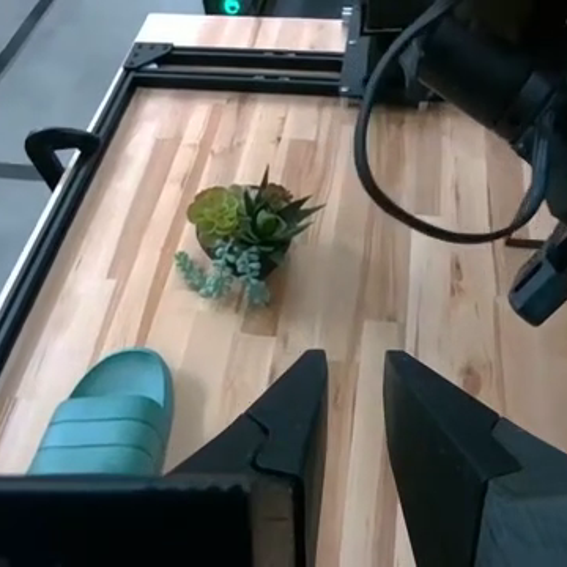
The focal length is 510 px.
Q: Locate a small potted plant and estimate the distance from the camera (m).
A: (251,237), 0.505 m
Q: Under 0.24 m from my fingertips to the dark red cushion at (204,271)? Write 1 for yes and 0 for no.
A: dark red cushion not found
